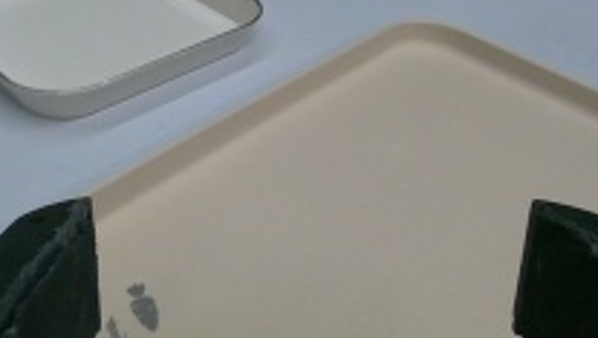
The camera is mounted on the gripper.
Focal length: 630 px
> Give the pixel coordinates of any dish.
[82, 18]
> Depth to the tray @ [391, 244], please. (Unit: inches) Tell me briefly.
9.9 inches or so.
